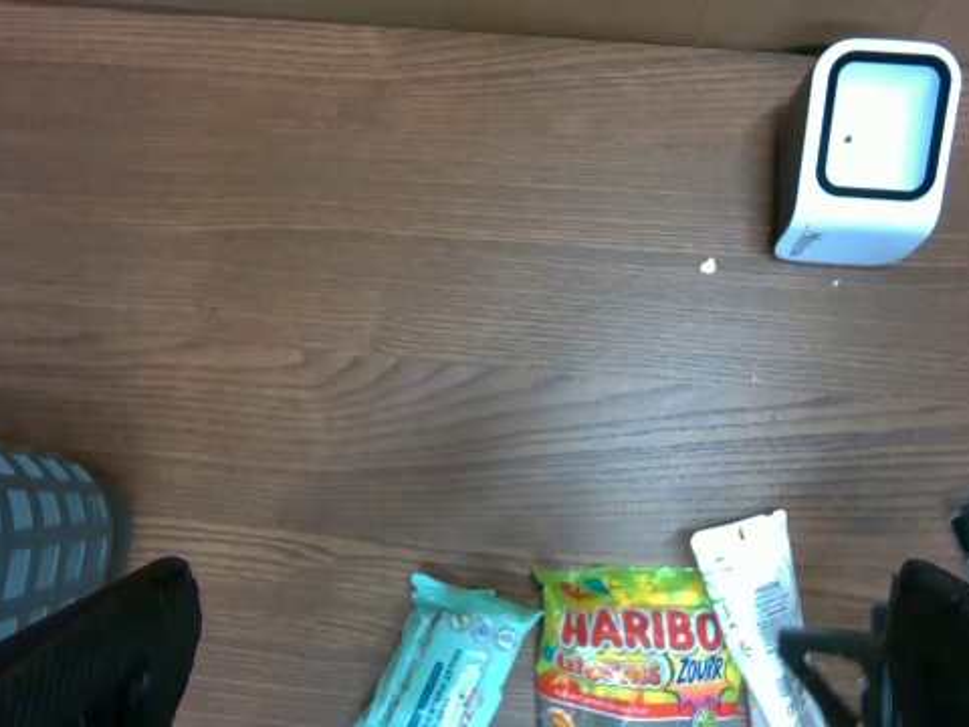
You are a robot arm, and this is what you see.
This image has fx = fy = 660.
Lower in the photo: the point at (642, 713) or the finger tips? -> the point at (642, 713)
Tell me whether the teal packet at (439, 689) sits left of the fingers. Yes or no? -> yes
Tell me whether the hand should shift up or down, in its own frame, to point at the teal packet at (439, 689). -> down
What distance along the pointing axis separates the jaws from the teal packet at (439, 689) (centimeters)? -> 19.3 cm
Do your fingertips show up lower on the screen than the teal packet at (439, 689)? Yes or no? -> no
